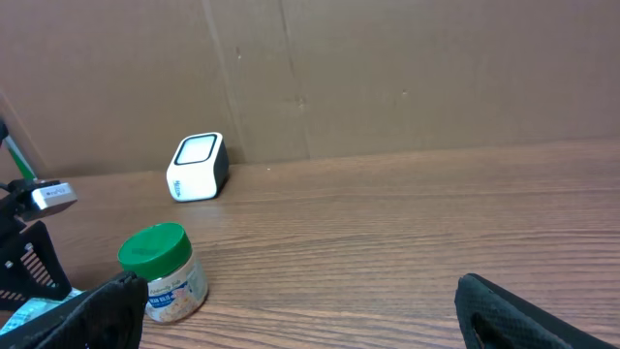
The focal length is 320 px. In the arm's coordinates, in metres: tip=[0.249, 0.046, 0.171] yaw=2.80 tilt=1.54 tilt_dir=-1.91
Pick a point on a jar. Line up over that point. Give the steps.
Jar: pixel (156, 253)
Where the gripper would land: below the image
Gap right in the image ~ -0.164 m
Gap up in the image ~ 0.163 m
Image right, in the arm's axes = (cos(yaw), sin(yaw)) = (cos(2.80), sin(2.80)) = (-0.942, 0.335)
Image up, in the arm's axes = (-sin(yaw), cos(yaw)) = (-0.335, -0.942)
Move = gap right * image right + gap up * image up = -0.164 * (-0.942, 0.335) + 0.163 * (-0.335, -0.942) = (0.100, -0.208) m
Target = tip + move = (0.249, 0.046) + (0.100, -0.208) = (0.349, -0.162) m
Distance to move = sqrt(0.100**2 + (-0.208)**2) = 0.231 m
Lined up to begin with (within 0.02 m)? 0.231 >= 0.02, so no
